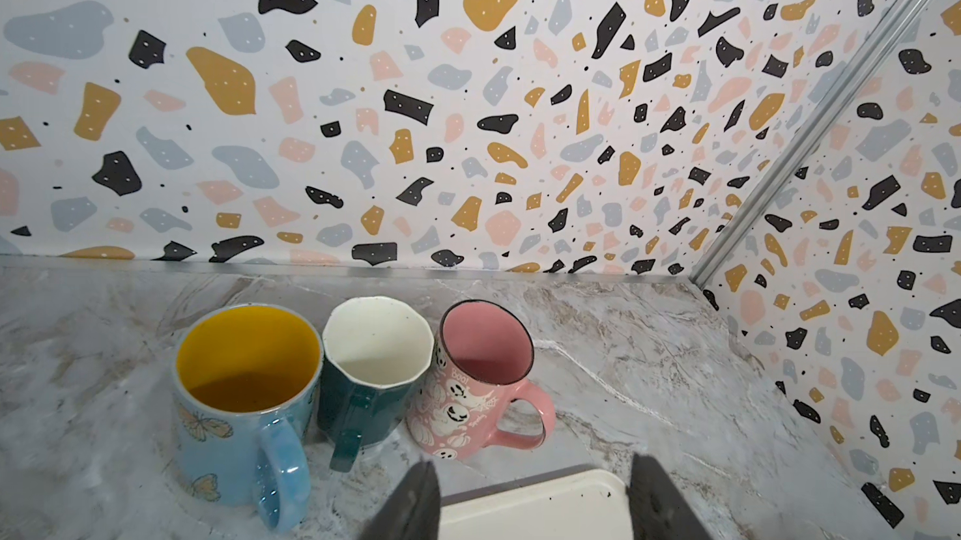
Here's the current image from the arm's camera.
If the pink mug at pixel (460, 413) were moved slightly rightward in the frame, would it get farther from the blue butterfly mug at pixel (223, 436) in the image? yes
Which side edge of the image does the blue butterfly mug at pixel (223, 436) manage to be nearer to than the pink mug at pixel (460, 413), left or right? left
